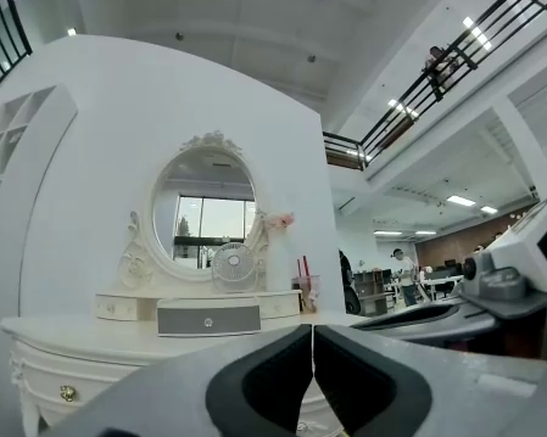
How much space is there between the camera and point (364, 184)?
305.6cm

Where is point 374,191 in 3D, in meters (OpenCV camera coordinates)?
(1.804, -0.524, 2.997)

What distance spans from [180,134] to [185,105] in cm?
23.5

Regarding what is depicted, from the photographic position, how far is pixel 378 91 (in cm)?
307.4

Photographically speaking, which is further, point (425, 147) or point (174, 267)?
point (425, 147)

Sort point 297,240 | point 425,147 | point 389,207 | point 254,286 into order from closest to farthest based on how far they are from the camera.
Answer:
1. point 254,286
2. point 297,240
3. point 425,147
4. point 389,207

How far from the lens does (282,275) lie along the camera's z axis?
0.633 meters

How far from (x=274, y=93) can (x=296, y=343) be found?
4.732 ft

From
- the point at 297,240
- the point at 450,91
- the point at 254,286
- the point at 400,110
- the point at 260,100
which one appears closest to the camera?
the point at 254,286

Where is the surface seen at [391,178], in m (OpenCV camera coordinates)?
(1.874, -0.700, 2.568)

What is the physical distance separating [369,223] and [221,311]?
438.8 cm

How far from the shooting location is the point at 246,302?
16.16 inches

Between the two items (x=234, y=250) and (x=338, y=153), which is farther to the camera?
(x=338, y=153)

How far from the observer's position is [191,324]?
1.195 feet

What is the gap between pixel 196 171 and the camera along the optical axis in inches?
35.15

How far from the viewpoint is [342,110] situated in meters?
3.695

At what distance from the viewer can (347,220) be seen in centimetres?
398.0

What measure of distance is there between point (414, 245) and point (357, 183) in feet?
10.229

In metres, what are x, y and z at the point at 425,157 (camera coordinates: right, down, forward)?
(2.021, -0.904, 1.939)

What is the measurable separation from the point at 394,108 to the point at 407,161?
105.9 centimetres

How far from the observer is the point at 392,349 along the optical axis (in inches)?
2.09

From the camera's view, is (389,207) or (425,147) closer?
(425,147)

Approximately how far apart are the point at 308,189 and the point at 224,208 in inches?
16.83
